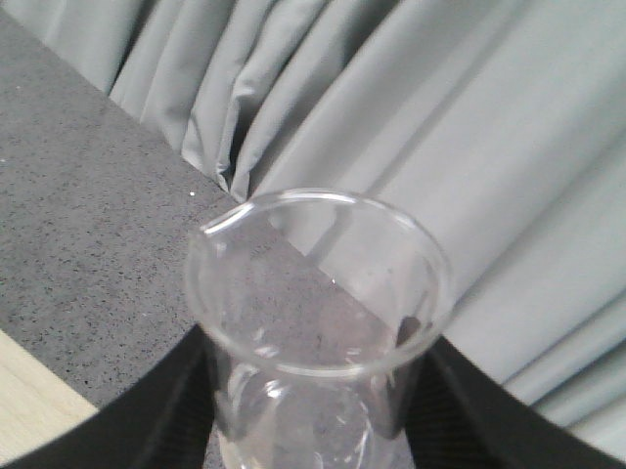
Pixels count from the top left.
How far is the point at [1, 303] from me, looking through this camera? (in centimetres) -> Somewhere near 36 centimetres.
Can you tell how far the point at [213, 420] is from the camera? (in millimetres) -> Somewhere near 105 millimetres.
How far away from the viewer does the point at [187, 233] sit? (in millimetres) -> The camera is 531 millimetres from the point at [187, 233].
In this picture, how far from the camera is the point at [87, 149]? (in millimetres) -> The depth is 534 millimetres.
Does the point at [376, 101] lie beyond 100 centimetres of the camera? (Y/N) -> N
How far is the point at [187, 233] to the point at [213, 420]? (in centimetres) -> About 44 centimetres.
